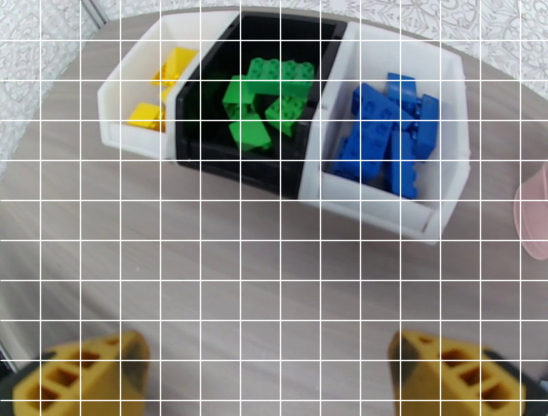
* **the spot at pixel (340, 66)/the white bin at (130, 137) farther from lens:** The white bin at (130, 137)
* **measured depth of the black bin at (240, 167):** 237 mm
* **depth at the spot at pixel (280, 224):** 254 mm
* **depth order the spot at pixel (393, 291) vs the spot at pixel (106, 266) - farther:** The spot at pixel (106, 266)
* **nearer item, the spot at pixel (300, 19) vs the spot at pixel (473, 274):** The spot at pixel (473, 274)
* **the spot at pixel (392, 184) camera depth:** 215 mm
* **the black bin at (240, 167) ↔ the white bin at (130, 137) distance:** 134 mm
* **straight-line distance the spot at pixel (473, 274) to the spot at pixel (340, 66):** 222 mm
